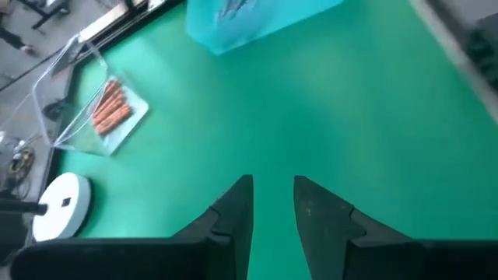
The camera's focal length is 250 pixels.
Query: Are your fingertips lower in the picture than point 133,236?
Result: no
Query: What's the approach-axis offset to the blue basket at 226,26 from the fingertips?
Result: 325 millimetres
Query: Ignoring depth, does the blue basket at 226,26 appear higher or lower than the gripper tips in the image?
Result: higher
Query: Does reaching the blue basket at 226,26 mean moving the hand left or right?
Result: left
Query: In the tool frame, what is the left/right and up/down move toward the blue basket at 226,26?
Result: 50 millimetres left / 92 millimetres up
